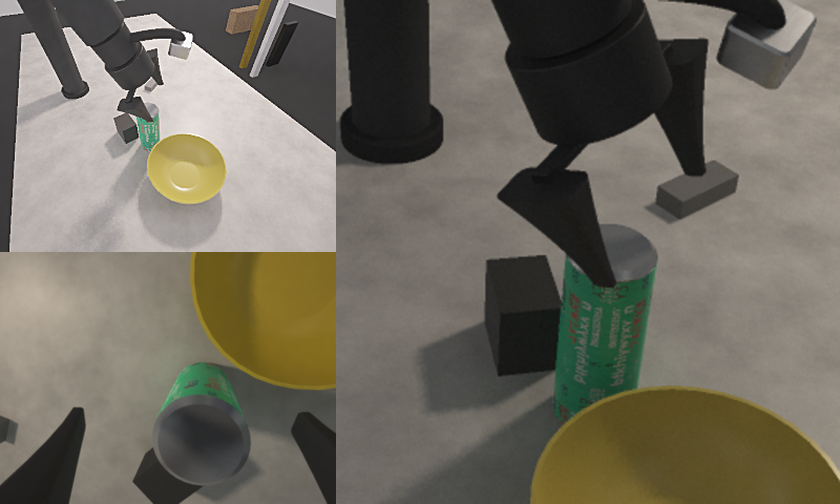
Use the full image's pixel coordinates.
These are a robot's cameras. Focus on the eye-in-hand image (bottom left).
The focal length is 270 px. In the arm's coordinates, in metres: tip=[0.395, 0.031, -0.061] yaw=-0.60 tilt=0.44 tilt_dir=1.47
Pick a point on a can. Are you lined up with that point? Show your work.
Can: at (201, 428)
Where the gripper would land: (192, 406)
Gap right in the picture ≈ 0.006 m
Gap up in the picture ≈ -0.012 m
Picture right, in the arm's axes = (cos(yaw), sin(yaw)) = (cos(-0.60), sin(-0.60)) = (0.825, -0.565)
Picture up, in the arm's axes = (-sin(yaw), cos(yaw)) = (0.565, 0.825)
Move = gap right × picture right + gap up × picture up = 0.006 × (0.825, -0.565) + (-0.012) × (0.565, 0.825) = (-0.002, -0.013) m
Goal = tip + move = (0.395, 0.031) + (-0.002, -0.013) = (0.393, 0.018) m
Length of the move = √((-0.002)² + (-0.013)²) = 0.013 m
Lined up (within 0.02 m)? 0.013 < 0.02, so yes
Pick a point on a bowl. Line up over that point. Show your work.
Bowl: at (286, 314)
Where the gripper would land: (192, 406)
Gap right in the picture ≈ 0.075 m
Gap up in the picture ≈ 0.051 m
Picture right, in the arm's axes = (cos(yaw), sin(yaw)) = (cos(-0.60), sin(-0.60)) = (0.825, -0.565)
Picture up, in the arm's axes = (-sin(yaw), cos(yaw)) = (0.565, 0.825)
Move = gap right × picture right + gap up × picture up = 0.075 × (0.825, -0.565) + 0.051 × (0.565, 0.825) = (0.091, 0.000) m
Goal = tip + move = (0.395, 0.031) + (0.091, 0.000) = (0.486, 0.031) m
Length of the move = √(0.091² + 0.000²) = 0.091 m
Lined up before moving (within 0.02 m)? 0.091 ≥ 0.02, so no
